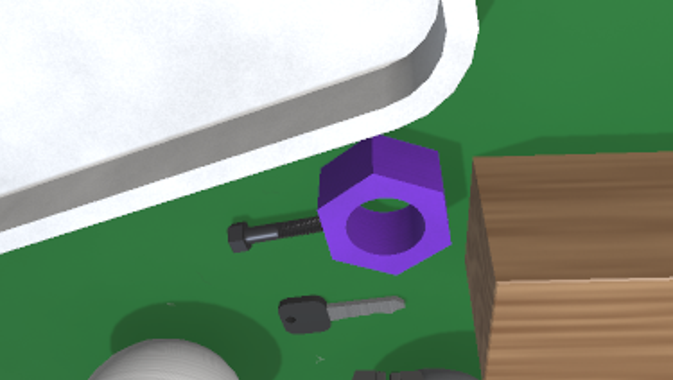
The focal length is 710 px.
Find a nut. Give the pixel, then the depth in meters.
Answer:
(383,230), 0.235 meters

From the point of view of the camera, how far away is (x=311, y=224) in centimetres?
23.8

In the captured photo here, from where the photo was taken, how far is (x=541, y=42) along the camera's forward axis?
19.7 centimetres

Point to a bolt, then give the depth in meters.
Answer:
(266, 232), 0.241 meters

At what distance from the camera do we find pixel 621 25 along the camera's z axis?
193 mm

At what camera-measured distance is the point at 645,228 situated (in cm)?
19.6

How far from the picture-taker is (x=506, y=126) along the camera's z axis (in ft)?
0.71

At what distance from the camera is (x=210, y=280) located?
0.27 m

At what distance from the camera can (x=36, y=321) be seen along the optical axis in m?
0.29

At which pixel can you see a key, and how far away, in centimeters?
(323, 312), 27.3 centimeters
